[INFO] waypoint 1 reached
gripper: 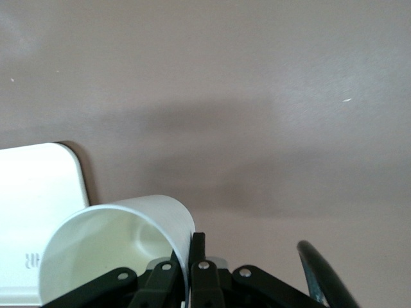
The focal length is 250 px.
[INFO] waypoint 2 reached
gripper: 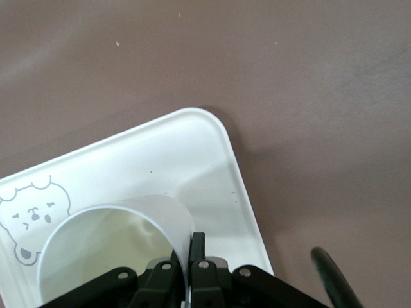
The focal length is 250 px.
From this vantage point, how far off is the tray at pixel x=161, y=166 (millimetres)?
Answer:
The tray at pixel x=161, y=166 sits 238 millimetres from the camera.
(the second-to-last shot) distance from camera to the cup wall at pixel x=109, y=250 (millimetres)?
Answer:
The cup wall at pixel x=109, y=250 is at a depth of 174 millimetres.
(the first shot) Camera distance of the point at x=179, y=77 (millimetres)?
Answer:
Judging by eye, the point at x=179, y=77 is 267 millimetres from the camera.
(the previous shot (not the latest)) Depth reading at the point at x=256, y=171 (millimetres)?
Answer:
Along the camera's viewing axis, the point at x=256, y=171 is 269 millimetres out.
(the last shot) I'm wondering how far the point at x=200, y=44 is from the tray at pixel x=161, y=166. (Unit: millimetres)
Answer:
distance from the tray at pixel x=161, y=166 to the point at x=200, y=44 is roughly 118 millimetres
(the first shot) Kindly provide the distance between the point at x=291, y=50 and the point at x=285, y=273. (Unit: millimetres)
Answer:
From the point at x=291, y=50 to the point at x=285, y=273 it is 242 millimetres.
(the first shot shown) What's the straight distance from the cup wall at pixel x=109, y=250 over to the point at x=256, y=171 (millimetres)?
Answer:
As the crow flies, the cup wall at pixel x=109, y=250 to the point at x=256, y=171 is 163 millimetres.
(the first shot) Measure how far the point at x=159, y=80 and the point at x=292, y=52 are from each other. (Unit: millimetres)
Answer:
A straight line from the point at x=159, y=80 to the point at x=292, y=52 would be 141 millimetres long.
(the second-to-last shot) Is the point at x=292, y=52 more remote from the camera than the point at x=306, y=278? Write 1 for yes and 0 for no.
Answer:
1
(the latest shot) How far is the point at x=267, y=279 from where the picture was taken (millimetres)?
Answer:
The z-distance from the camera to the point at x=267, y=279 is 104 millimetres.
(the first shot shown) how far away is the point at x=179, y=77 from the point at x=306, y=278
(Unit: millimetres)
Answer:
distance from the point at x=306, y=278 to the point at x=179, y=77 is roughly 220 millimetres
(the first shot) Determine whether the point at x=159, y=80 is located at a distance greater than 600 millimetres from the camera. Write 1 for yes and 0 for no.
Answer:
0
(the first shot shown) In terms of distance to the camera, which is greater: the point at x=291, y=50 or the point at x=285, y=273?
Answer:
Between the point at x=291, y=50 and the point at x=285, y=273, the one lying at greater depth is the point at x=285, y=273.
